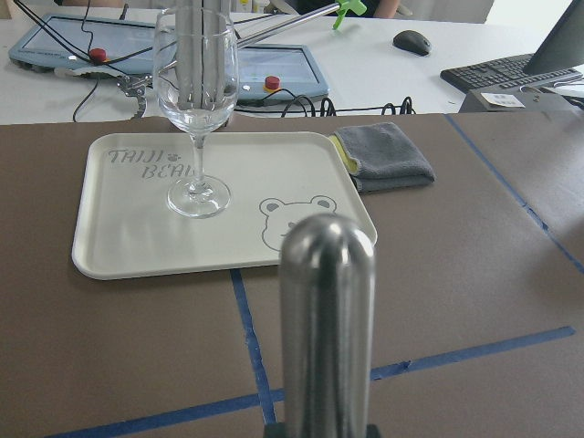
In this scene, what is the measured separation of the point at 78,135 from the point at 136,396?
1.014 feet

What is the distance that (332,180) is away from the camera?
474 mm

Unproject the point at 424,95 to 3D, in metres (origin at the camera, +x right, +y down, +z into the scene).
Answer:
(0.264, -0.252, 0.847)

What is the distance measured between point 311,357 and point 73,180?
409 mm

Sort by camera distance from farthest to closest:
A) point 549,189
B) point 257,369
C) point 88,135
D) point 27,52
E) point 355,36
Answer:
point 355,36, point 27,52, point 549,189, point 88,135, point 257,369

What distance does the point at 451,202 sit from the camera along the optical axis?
476 mm

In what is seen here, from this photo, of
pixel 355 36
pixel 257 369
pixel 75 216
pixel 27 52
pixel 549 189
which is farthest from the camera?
pixel 355 36

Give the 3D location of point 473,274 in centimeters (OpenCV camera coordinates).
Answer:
(17.3, 5.0, 40.7)

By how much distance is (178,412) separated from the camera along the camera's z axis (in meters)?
0.29

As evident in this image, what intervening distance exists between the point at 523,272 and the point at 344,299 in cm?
39.8

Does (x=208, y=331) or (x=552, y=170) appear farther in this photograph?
(x=552, y=170)

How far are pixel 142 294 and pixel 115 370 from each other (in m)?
0.07

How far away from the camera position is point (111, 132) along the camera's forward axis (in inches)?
18.90

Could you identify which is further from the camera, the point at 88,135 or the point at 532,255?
the point at 88,135

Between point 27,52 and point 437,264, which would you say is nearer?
point 437,264

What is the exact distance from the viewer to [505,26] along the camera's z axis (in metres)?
1.16

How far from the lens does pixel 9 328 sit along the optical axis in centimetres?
31.3

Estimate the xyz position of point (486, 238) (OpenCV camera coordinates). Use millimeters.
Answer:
(203, 18, 443)

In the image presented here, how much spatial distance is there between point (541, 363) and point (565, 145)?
375mm

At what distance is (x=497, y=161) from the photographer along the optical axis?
544 millimetres

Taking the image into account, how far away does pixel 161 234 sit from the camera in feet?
1.27

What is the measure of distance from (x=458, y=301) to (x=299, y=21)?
778mm

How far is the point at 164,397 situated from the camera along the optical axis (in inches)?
11.56
